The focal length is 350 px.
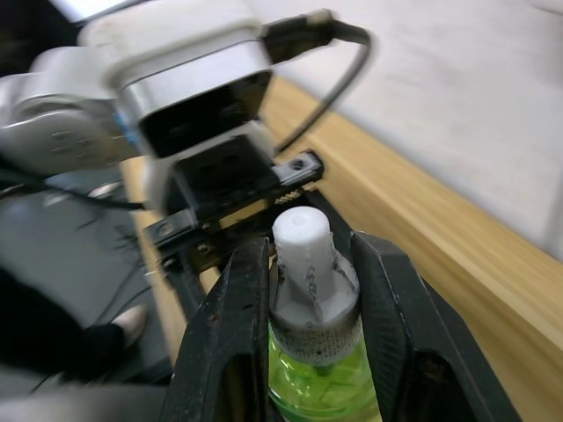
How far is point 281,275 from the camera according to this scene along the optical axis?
88mm

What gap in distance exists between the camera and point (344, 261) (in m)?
0.09

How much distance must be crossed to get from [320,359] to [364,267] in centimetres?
2.7

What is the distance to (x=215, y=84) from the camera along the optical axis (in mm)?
97

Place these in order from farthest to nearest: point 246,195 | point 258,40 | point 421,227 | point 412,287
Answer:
point 421,227 > point 246,195 > point 258,40 > point 412,287

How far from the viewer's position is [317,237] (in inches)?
3.18

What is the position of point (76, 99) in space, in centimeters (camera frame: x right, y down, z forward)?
(-10.3, -5.5, 17.1)

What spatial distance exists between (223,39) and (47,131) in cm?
13.1

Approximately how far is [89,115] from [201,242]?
0.327 feet

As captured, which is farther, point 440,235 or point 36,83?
point 440,235

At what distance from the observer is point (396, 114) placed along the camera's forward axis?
417 mm

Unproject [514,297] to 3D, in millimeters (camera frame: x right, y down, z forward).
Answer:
(182, 70, 268)

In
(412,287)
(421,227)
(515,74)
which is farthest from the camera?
(421,227)

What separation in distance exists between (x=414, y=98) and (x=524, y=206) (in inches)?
6.02

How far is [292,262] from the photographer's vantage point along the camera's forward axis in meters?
0.08

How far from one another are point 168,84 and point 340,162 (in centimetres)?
35.1

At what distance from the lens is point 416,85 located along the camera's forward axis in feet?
1.18

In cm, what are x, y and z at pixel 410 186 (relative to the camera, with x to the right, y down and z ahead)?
(13.9, -2.3, 37.3)

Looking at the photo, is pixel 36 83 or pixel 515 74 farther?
pixel 515 74

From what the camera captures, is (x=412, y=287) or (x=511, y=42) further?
(x=511, y=42)

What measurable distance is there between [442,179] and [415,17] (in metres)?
0.17

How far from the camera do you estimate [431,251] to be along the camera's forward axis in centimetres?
31.4

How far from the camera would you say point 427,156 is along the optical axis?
401 mm
